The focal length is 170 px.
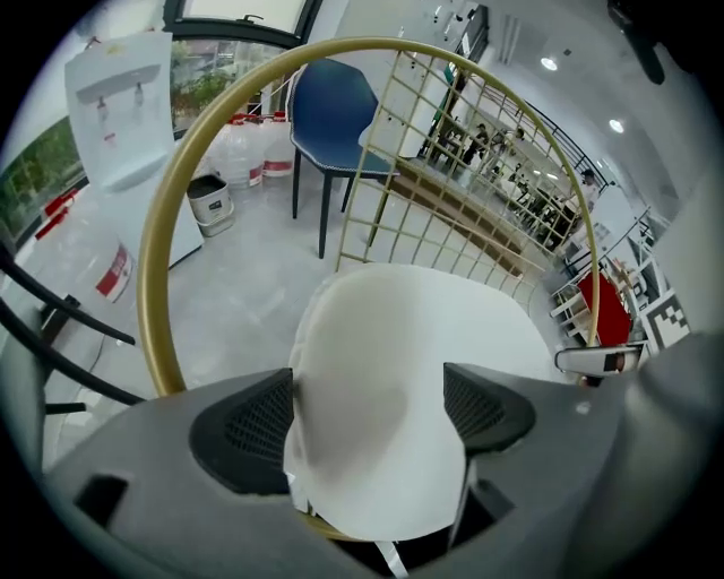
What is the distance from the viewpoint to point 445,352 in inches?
6.76

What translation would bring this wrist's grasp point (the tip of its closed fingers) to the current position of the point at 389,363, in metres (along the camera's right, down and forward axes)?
(0.013, 0.014, 0.034)

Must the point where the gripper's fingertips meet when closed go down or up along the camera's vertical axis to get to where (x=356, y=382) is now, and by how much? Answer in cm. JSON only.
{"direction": "down", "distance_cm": 2.1}

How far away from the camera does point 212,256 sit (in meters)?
0.590

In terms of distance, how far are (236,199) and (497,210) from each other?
8.789 feet

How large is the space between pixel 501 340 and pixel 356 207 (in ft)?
3.806

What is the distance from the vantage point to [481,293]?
245 mm

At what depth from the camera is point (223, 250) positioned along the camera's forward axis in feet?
2.047

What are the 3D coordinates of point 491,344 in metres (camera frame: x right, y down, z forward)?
(0.177, 0.079, 0.204)

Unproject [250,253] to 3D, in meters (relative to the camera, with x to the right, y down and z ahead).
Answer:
(-0.508, -0.152, 0.663)

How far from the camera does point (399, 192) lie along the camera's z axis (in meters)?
1.536

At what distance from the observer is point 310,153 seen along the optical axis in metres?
0.502

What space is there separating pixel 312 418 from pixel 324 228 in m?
0.666

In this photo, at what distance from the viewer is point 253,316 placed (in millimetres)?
534

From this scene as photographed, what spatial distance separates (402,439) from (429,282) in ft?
0.582

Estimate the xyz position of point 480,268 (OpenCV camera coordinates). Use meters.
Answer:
(0.919, -0.159, 1.231)

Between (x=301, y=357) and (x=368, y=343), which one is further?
(x=368, y=343)

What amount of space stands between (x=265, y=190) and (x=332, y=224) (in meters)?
0.456

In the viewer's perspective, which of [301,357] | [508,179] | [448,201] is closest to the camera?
[301,357]

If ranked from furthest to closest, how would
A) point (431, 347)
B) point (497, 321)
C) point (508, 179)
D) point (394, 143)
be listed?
point (508, 179) > point (394, 143) > point (497, 321) > point (431, 347)

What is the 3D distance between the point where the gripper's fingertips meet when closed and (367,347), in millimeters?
34

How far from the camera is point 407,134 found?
1.303m

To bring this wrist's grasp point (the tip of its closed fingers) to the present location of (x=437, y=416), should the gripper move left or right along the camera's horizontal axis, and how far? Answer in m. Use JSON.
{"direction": "right", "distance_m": 0.058}

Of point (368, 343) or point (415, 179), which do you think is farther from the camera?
point (415, 179)

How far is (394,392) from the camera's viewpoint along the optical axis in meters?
0.131

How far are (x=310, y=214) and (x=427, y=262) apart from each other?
0.761 meters

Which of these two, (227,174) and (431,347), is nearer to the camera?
(431,347)
